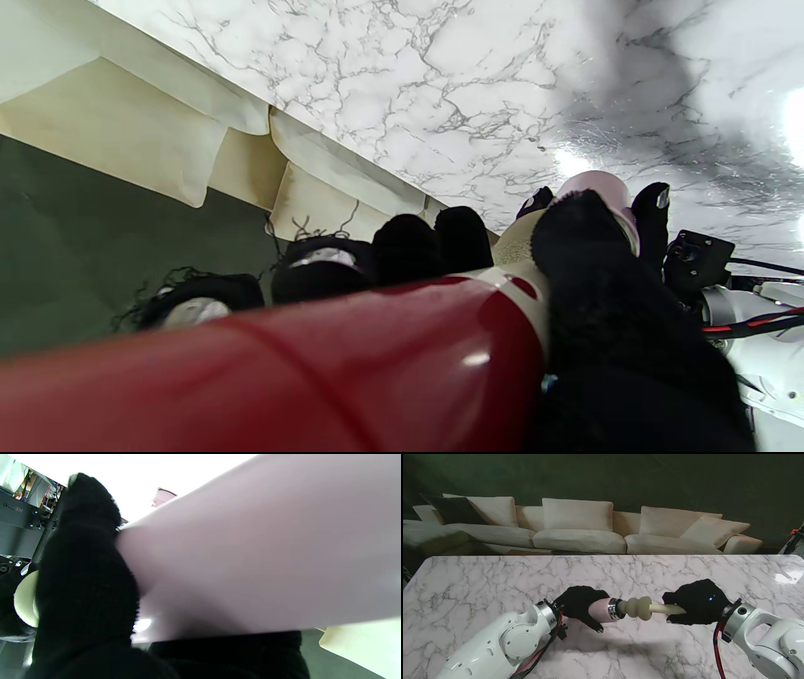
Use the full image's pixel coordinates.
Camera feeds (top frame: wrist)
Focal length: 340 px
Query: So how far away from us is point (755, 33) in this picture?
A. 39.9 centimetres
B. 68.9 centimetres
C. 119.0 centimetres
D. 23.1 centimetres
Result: D.
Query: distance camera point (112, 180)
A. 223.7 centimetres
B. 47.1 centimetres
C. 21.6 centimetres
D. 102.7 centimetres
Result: B.
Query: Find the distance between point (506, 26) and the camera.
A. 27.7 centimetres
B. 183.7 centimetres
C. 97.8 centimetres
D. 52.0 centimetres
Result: A.
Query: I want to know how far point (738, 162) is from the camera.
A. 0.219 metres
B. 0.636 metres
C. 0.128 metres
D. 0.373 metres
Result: D.
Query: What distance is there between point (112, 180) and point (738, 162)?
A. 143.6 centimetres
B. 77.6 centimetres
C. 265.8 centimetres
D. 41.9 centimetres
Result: B.
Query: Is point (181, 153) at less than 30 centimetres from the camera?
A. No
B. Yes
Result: A.
